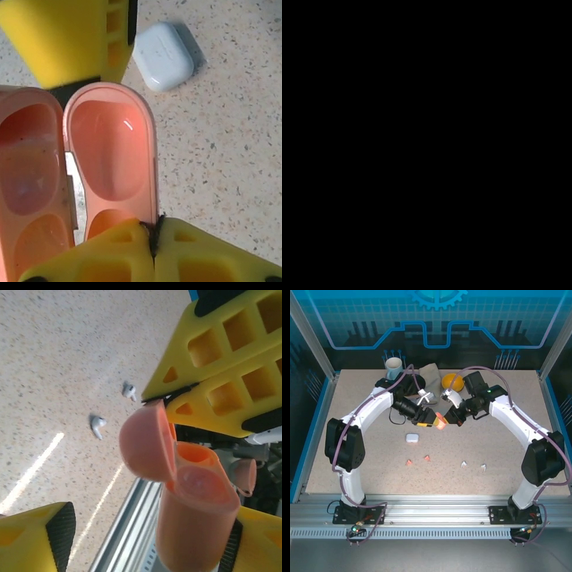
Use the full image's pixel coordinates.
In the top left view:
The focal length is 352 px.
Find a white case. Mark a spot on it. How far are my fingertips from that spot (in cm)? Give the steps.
Where the fingertips would meet: pixel (155, 238), depth ~ 9.3 cm
White case: pixel (168, 56), depth ~ 29.2 cm
Ahead = object depth - fingertip depth = 29.2 - 9.3 = 19.9 cm
Right of the fingertips ~ 1.4 cm
Down from the fingertips ~ -7.8 cm
Total distance = sqrt(ahead**2 + right**2 + down**2) = sqrt(19.9**2 + 1.4**2 + (-7.8)**2) = 21.4 cm
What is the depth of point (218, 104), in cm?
29.0
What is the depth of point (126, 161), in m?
0.085
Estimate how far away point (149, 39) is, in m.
0.302
